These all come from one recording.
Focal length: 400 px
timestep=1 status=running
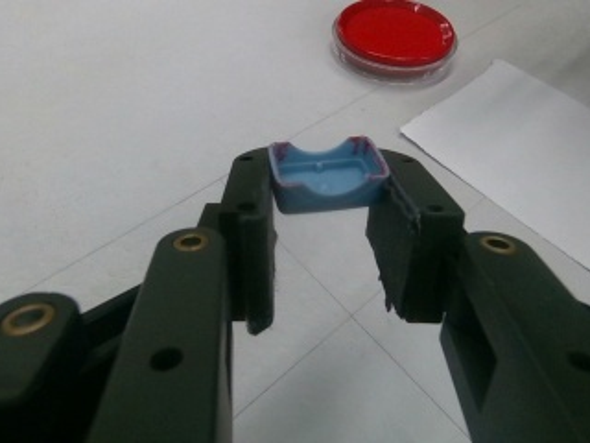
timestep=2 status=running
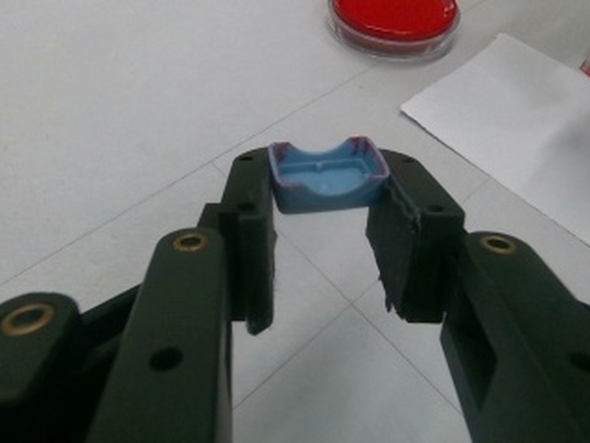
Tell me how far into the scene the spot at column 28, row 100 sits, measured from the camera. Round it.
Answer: About 21 cm
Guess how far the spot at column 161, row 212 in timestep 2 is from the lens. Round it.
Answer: About 17 cm
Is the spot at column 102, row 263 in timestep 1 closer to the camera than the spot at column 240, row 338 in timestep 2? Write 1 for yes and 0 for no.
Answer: 0
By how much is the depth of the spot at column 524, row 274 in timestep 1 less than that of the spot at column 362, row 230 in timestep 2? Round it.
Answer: 10 cm
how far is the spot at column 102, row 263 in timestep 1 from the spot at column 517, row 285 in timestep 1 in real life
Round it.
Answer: About 16 cm
